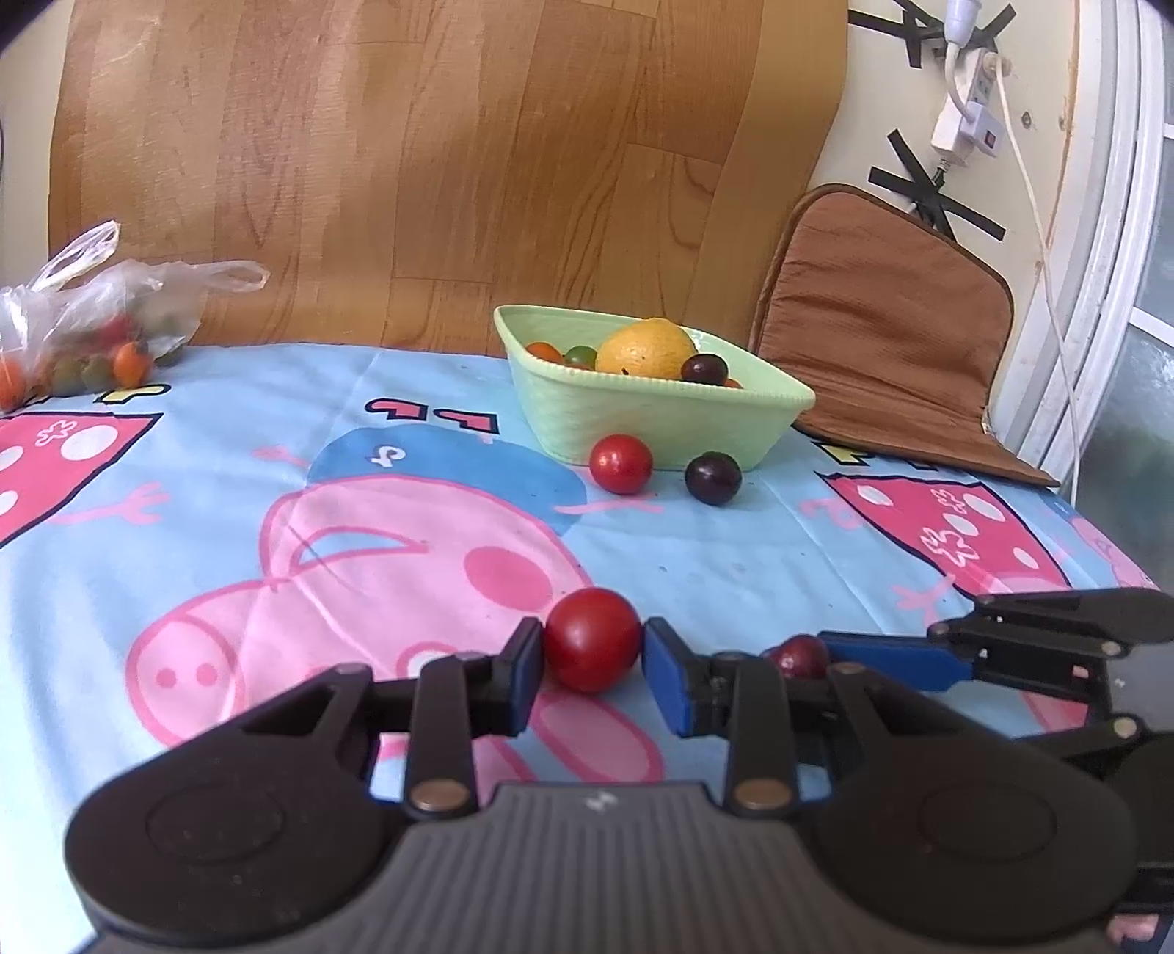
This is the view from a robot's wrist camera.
Question: As the image shows it, is the brown cushion at (874, 310) left or right of the cartoon-pig cloth at (238, 525)?
Answer: right

Question: From this view, does the red tomato at (593, 627) appear narrower than 1.7 cm? Yes or no?
Answer: No.

Question: Which direction on screen, down or up, brings the brown cushion at (874, 310) to the red tomato at (593, 627)?
Answer: down

Question: Toward the red tomato at (593, 627), does the green basket at (572, 409) need to move up or down in the image?
Answer: down

Question: Would a person carrying the brown cushion at (874, 310) over to the green basket at (572, 409) have to move it toward the right or the left side of the photo?
Answer: left

